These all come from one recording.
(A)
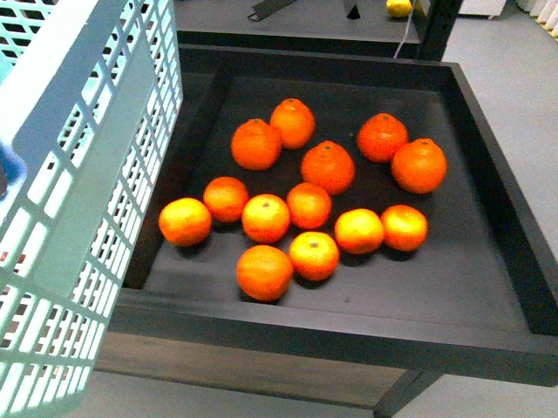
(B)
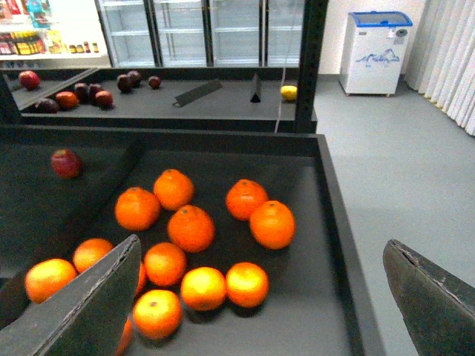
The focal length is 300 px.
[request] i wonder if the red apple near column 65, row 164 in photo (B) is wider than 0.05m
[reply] Yep.
